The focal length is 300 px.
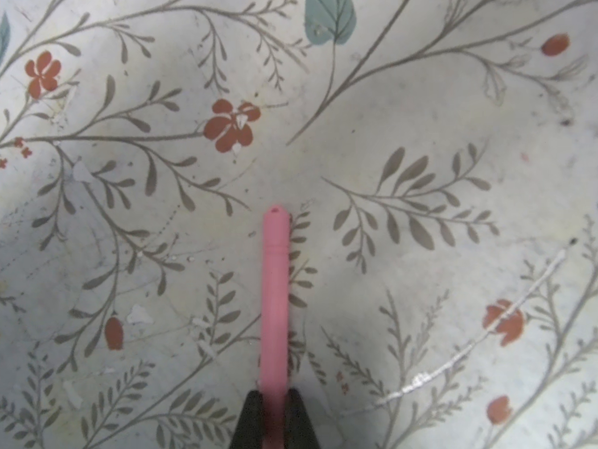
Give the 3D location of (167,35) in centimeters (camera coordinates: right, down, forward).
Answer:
(-4.7, -6.2, 10.3)

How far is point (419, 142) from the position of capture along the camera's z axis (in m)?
0.099

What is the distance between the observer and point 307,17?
103mm

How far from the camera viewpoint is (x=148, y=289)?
0.098m

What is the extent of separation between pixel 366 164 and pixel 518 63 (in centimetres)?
5.3

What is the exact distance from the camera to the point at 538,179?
0.098m

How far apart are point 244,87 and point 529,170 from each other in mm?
92

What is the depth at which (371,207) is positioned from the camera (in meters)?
0.098

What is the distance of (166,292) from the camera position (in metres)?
0.098

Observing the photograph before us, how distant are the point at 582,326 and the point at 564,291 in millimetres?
11

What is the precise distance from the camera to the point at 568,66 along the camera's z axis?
0.100m

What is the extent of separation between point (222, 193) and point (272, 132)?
2.5 centimetres

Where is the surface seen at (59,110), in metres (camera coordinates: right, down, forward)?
(-0.087, -0.039, 0.102)

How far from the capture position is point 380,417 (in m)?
0.094

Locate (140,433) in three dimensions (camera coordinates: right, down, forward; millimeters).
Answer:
(-54, 67, 95)

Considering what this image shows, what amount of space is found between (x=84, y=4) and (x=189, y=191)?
76 mm

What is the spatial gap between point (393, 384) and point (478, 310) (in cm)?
3.3

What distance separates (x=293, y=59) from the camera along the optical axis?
102 millimetres
